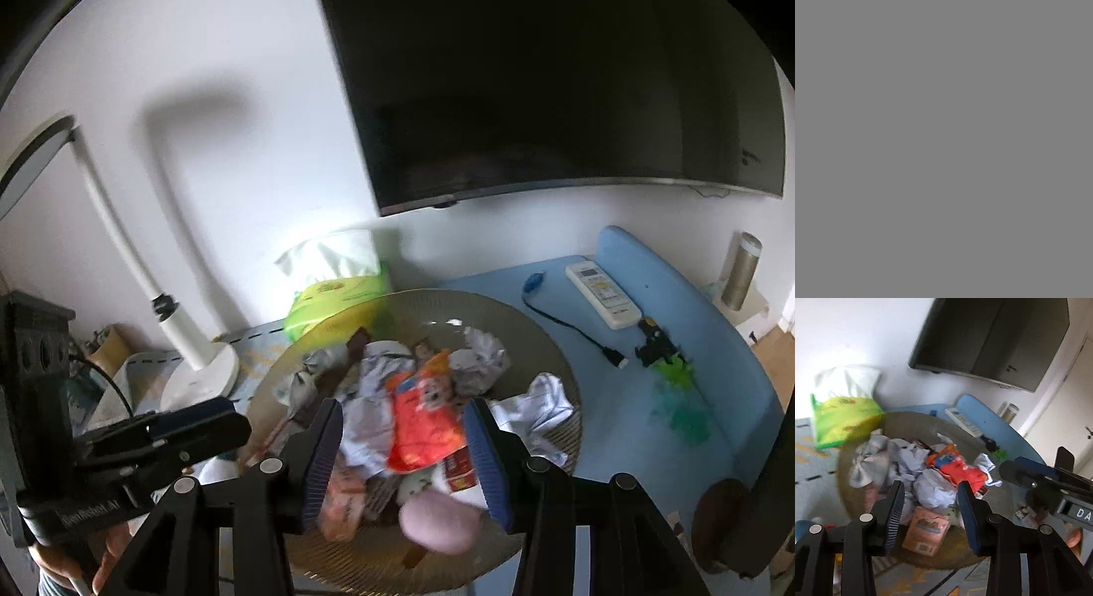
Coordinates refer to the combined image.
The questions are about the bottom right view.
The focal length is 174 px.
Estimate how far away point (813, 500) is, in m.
0.19
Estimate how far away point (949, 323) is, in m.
0.23
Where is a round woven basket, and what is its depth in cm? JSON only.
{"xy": [864, 433], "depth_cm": 24.9}
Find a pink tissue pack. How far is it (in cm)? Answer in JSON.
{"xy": [926, 529], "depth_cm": 17.9}
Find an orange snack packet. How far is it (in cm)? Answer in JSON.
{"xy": [956, 469], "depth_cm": 22.6}
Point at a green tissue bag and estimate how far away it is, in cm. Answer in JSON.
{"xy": [844, 419], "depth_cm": 25.5}
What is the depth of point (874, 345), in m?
0.28
